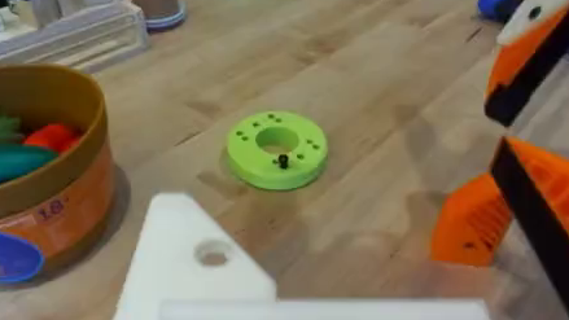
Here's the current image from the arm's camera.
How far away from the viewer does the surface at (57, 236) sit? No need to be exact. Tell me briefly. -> 12 inches, roughly.
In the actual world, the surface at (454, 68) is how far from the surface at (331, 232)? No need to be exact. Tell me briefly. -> Looks like 12 inches.
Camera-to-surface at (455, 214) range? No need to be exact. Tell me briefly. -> It's 13 inches away.
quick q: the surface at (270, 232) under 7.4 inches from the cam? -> No.
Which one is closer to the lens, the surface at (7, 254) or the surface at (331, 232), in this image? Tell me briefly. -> The closer one is the surface at (7, 254).
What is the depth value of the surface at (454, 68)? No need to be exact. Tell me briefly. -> 22 inches.
